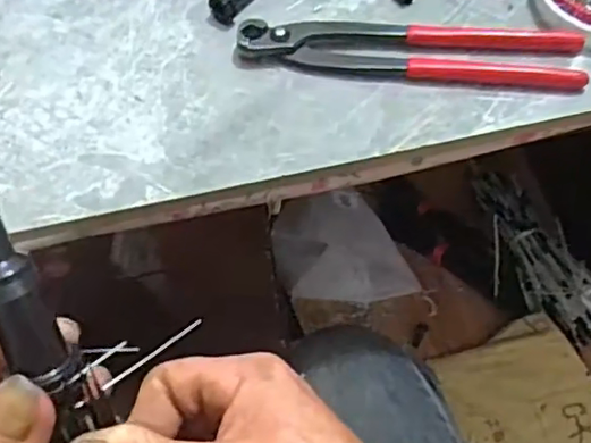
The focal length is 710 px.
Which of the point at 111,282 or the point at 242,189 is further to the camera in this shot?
the point at 111,282

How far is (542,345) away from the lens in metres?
1.112

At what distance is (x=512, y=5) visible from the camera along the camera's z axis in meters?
0.444

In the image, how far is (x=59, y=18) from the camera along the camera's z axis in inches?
18.07

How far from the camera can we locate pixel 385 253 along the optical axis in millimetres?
1144

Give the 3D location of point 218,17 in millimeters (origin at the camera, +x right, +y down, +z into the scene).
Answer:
(-49, -129, 447)

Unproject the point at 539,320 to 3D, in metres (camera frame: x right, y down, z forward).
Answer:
(0.394, 0.160, 1.141)

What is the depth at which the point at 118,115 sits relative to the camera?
41.3cm

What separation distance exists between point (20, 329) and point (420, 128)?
0.836 ft

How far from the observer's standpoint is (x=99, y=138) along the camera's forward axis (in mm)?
405

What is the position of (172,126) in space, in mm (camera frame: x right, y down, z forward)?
(-70, -55, 407)

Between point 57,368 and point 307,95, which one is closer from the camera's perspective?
point 57,368

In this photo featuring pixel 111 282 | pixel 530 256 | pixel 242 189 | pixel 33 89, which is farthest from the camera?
pixel 530 256

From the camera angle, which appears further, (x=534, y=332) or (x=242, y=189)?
(x=534, y=332)

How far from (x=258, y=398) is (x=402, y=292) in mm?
929

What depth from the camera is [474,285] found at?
3.933 feet

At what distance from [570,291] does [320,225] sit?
1.343 ft

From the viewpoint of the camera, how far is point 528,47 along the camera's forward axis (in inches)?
16.70

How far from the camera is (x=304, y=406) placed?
0.807 ft

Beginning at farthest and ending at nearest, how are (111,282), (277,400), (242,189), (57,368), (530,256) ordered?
(530,256) → (111,282) → (242,189) → (277,400) → (57,368)

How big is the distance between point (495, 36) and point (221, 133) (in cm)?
17.5

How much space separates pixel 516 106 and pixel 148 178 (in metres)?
0.212

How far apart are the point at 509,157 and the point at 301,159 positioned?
38.13 inches
